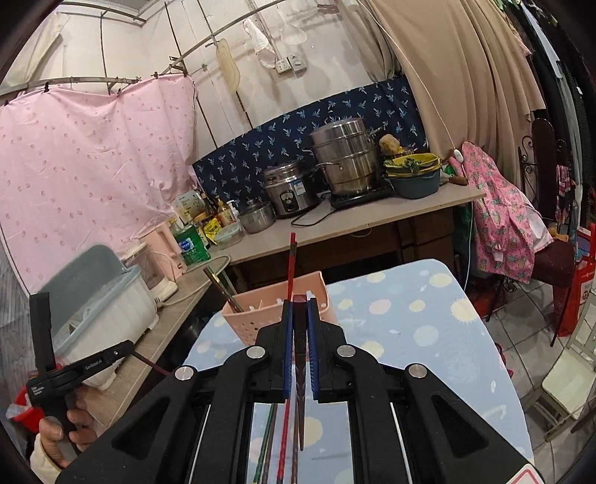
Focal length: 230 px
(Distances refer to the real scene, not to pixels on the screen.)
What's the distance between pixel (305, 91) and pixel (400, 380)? 1484 millimeters.
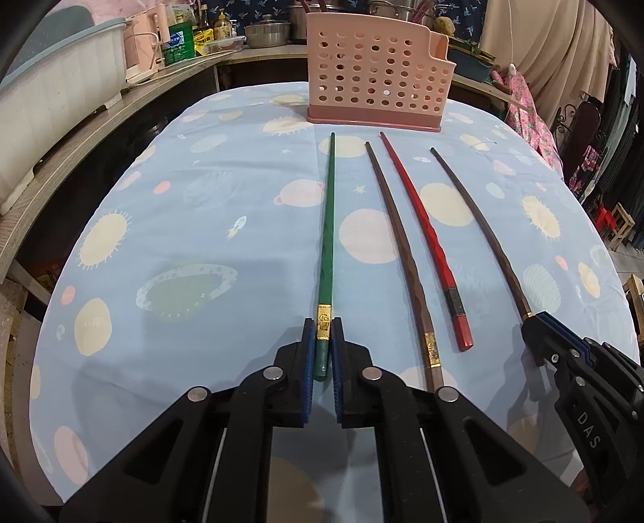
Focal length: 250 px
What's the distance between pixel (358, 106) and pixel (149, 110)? 576 millimeters.
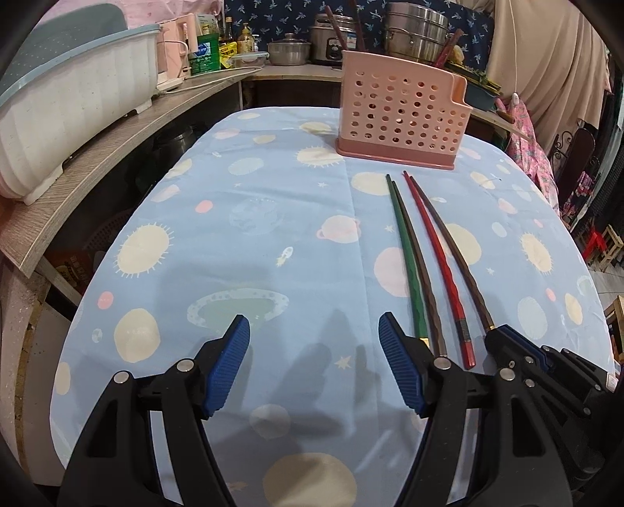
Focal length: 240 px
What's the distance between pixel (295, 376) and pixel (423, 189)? 246 millimeters.
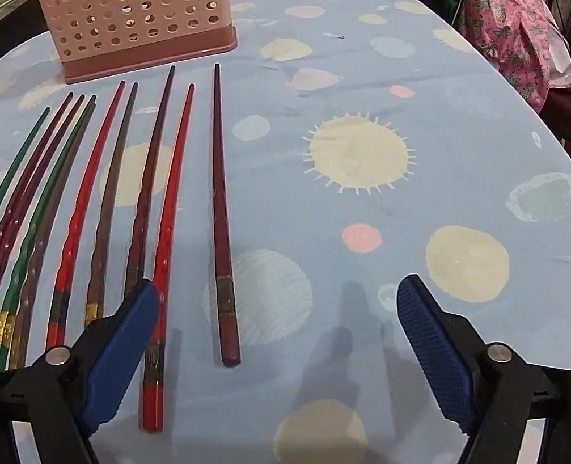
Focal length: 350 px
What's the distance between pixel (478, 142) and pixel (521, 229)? 73 millimeters.
